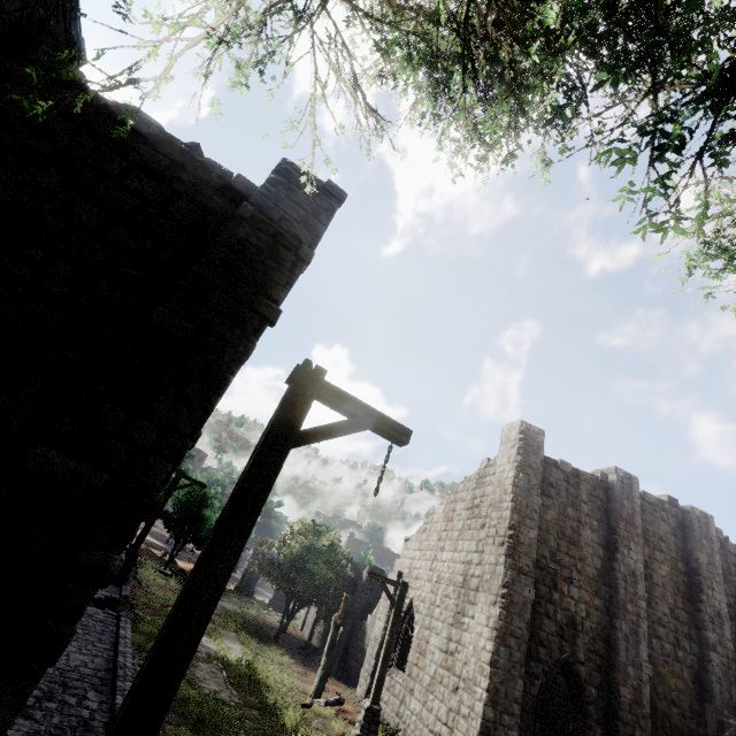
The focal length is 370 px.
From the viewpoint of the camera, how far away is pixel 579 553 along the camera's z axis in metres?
14.8

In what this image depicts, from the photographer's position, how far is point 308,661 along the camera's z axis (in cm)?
2209

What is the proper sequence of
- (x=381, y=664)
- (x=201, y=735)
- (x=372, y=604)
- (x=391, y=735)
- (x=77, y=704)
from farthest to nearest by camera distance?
(x=372, y=604)
(x=391, y=735)
(x=381, y=664)
(x=201, y=735)
(x=77, y=704)

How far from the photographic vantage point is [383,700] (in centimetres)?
1703

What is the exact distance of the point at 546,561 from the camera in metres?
14.2

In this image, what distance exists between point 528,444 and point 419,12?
15.8 m

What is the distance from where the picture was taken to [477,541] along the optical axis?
15828 millimetres

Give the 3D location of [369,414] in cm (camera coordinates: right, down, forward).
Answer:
(2, 53, 416)

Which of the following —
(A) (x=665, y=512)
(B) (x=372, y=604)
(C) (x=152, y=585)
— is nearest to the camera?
(A) (x=665, y=512)

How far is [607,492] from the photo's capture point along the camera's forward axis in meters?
16.4

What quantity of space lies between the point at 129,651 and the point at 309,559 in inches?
693

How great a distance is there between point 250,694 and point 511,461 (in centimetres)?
1257

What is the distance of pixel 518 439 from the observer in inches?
619

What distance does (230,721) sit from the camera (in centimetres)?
935

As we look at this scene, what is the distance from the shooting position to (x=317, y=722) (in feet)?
41.1

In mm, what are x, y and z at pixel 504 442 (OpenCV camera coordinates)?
(6139, 3342, 16578)

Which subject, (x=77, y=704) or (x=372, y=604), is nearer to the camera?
(x=77, y=704)

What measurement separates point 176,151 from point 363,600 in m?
26.7

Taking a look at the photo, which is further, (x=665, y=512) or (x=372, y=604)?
(x=372, y=604)

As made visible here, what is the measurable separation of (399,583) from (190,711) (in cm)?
705

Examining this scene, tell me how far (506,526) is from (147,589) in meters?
24.2

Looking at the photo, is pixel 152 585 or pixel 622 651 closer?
pixel 622 651

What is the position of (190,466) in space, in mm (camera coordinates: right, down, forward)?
(-26223, 14512, 54312)
